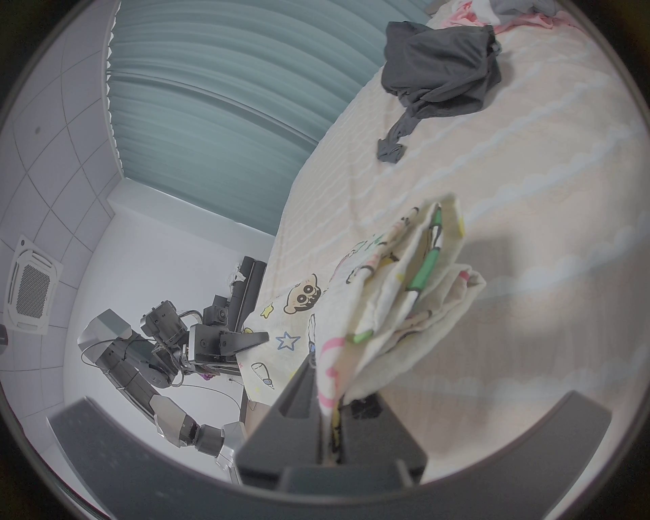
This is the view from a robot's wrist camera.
(1) Depth to the spot at (x=267, y=120), please.
Solution: approximately 117.6 cm
(2) Camera distance of the spot at (x=274, y=227)?
Solution: approximately 252.7 cm
(3) How far does the spot at (x=234, y=235) lie from the point of view of this shot?
Solution: approximately 237.2 cm
